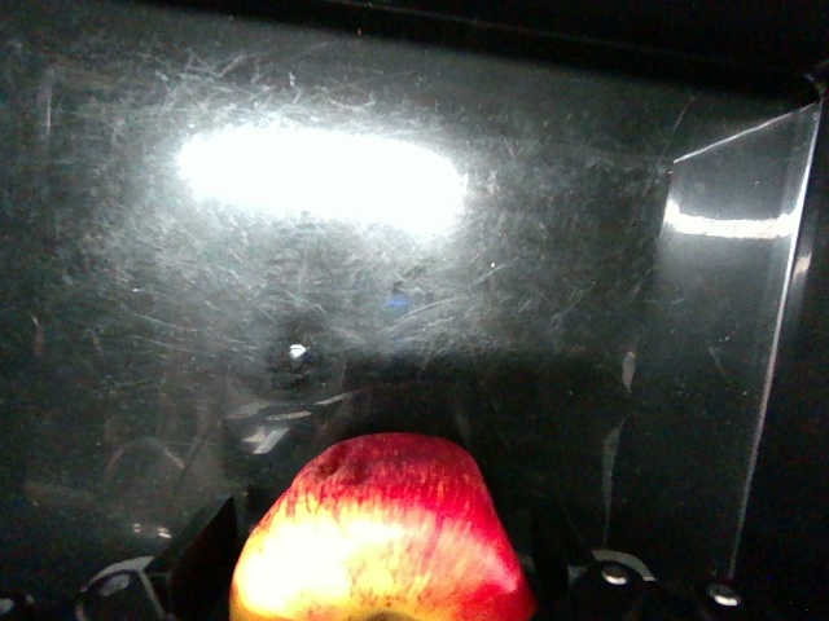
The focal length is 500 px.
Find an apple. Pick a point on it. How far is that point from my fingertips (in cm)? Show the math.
Where the fingertips would meet: pixel (387, 505), depth ≈ 16.4 cm
Apple: pixel (384, 531), depth ≈ 10.0 cm
Ahead = object depth − fingertip depth = 10.0 − 16.4 = -6.4 cm
Right of the fingertips ≈ 0.3 cm
Down from the fingertips ≈ -1.9 cm
Straight-line distance = √(ahead² + right² + down²) = √((-6.4)² + 0.3² + (-1.9)²) = 6.7 cm
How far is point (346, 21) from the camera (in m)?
0.148
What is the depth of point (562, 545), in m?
0.119
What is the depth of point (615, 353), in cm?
15.8
